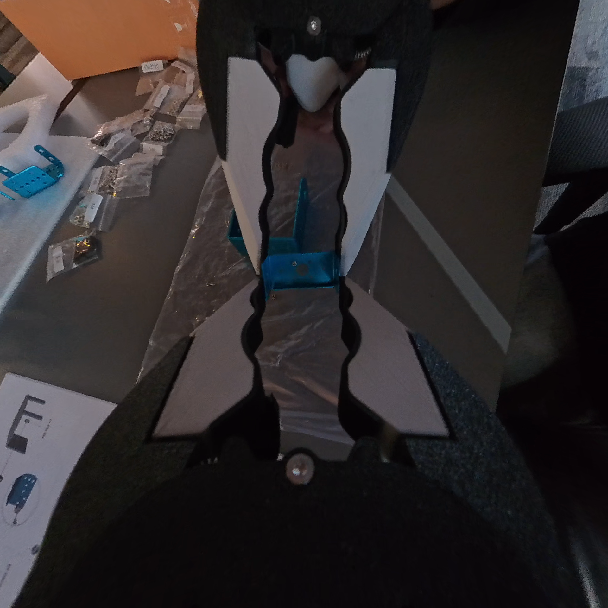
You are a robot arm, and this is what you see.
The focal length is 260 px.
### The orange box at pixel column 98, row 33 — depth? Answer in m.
~0.324 m.

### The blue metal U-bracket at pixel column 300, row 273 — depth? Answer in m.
~0.159 m.

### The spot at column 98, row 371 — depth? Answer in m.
~0.216 m.

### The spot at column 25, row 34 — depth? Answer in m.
~0.333 m.

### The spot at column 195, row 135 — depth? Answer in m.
~0.289 m.

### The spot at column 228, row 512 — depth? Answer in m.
~0.045 m.

